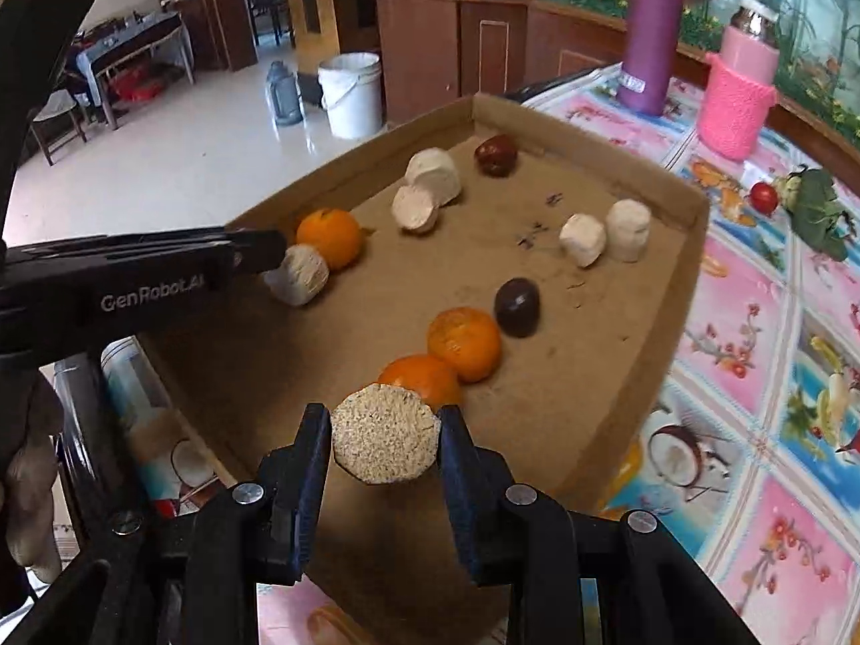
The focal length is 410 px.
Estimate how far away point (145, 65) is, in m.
3.061
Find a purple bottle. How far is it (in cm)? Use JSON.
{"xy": [646, 15], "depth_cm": 28.2}
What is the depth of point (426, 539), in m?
0.135
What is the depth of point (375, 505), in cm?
14.5
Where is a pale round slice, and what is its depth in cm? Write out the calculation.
Pixel: (386, 433)
Endpoints: (385, 384), (385, 483)
Apparent span = 483 - 384 = 99 px
Actual span ≈ 2.9 cm
Depth = focal length · actual span / apparent span = 410 · 2.9 / 99 = 12.0 cm
